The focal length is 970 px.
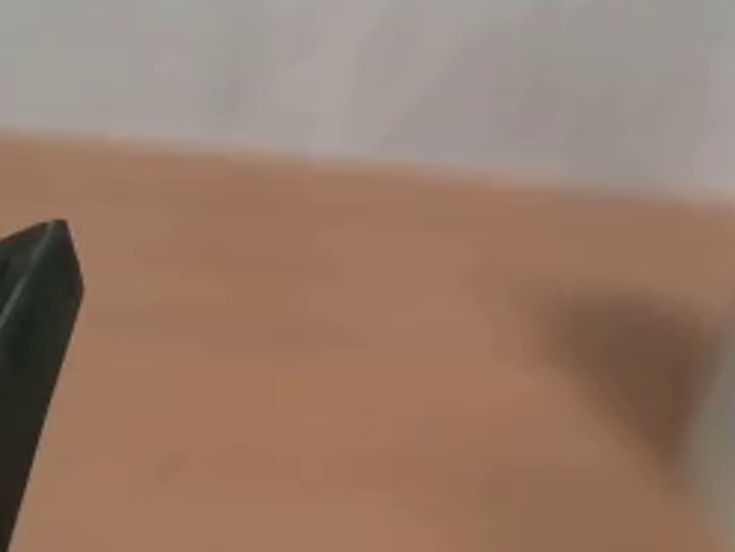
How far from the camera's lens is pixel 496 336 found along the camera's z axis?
0.712 metres

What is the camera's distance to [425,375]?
0.660 meters

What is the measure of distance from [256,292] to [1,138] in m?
0.379

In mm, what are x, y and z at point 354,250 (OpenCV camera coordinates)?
(-11, -21, 812)

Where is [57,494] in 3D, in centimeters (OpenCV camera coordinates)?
(-16.9, 11.9, 52.4)

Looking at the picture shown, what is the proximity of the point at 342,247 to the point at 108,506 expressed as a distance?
345mm

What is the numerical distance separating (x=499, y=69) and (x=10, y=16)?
47.7cm

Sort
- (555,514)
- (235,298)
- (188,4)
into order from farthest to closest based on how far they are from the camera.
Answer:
(188,4) > (235,298) > (555,514)

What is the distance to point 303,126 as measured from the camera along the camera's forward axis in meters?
0.990

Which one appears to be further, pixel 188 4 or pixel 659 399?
pixel 188 4

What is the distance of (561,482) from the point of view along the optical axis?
57.8 cm

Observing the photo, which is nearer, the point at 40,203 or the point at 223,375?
the point at 223,375

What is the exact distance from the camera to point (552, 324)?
0.738 meters

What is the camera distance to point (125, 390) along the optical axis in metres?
0.612

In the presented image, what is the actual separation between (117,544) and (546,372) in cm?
32.2

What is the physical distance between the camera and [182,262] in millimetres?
760

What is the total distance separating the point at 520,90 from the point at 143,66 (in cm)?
37.5

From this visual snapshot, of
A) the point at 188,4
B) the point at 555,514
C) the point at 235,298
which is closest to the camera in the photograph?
the point at 555,514

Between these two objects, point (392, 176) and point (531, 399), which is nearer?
point (531, 399)

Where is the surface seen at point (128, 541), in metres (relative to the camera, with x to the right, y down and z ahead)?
(-0.124, 0.138, 0.500)

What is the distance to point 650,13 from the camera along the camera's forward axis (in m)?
0.942

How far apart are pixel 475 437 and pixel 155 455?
19.7cm

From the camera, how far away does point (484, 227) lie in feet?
2.901
